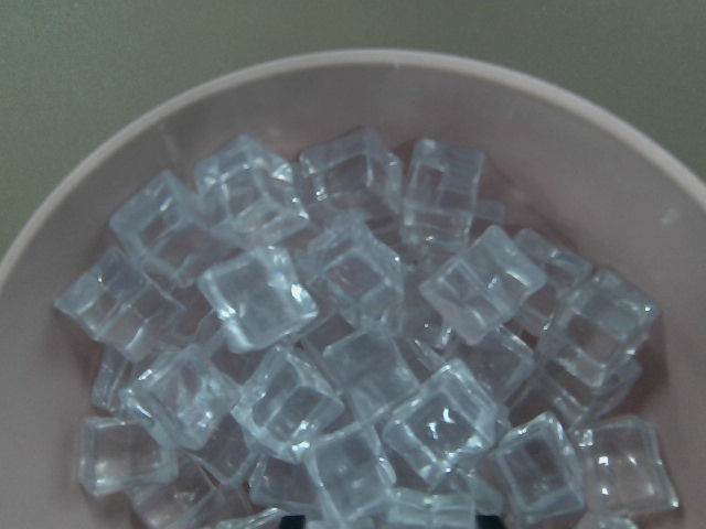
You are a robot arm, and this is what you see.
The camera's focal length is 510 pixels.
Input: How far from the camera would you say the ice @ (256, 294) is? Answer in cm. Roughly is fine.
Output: Estimated at 15cm.
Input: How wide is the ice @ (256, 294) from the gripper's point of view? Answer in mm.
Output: Best guess: 25mm.
